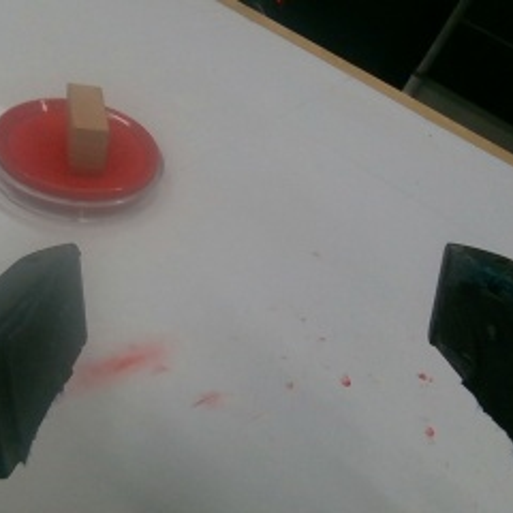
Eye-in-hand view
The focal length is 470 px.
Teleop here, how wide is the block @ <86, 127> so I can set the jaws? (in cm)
1.6 cm
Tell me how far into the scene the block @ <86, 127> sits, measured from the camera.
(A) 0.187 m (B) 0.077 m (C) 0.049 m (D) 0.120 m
A
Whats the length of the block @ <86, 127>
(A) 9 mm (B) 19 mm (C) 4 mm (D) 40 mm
D
